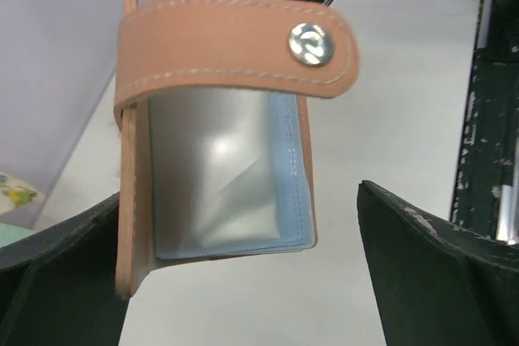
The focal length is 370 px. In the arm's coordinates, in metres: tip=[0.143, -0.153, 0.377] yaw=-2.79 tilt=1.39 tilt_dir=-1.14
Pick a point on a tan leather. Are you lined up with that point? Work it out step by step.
Tan leather: at (205, 40)
Going straight down, the gripper lands at: (252, 190)
Error right in the picture ≈ 0.027 m, after correcting for the viewing angle (in raw pixels, the point is left of the landing spot)
Error up in the picture ≈ -0.005 m, after correcting for the viewing angle (in raw pixels, the point is above the landing spot)
Picture right, in the arm's axes = (cos(yaw), sin(yaw)) = (cos(-2.79), sin(-2.79)) = (-0.939, -0.344)
Picture up, in the arm's axes = (-sin(yaw), cos(yaw)) = (0.344, -0.939)
Move = error right × picture right + error up × picture up = 0.027 × (-0.939, -0.344) + (-0.005) × (0.344, -0.939) = (-0.027, -0.005) m
Target = tip + move = (0.143, -0.153) + (-0.027, -0.005) = (0.116, -0.158) m
Distance to move = √((-0.027)² + (-0.005)²) = 0.027 m
Lined up (within 0.02 m)? 0.027 ≥ 0.02, so no
